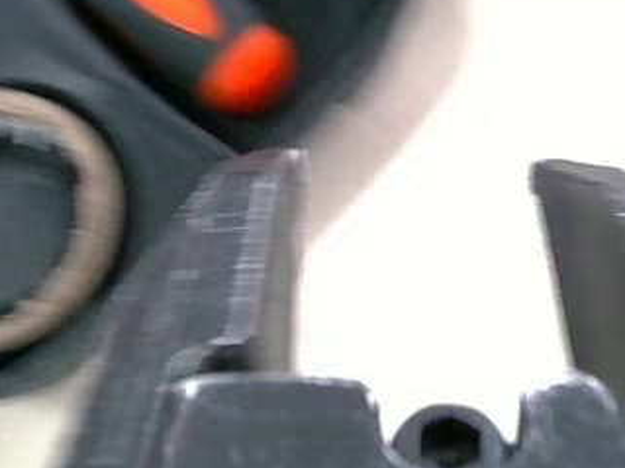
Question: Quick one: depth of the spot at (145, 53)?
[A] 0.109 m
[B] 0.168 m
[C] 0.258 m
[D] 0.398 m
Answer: B

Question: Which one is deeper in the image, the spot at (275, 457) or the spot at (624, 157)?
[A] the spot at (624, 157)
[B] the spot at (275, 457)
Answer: A

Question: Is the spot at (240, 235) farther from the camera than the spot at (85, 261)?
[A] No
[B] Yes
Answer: A

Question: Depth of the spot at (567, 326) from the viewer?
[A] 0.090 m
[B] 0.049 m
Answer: A

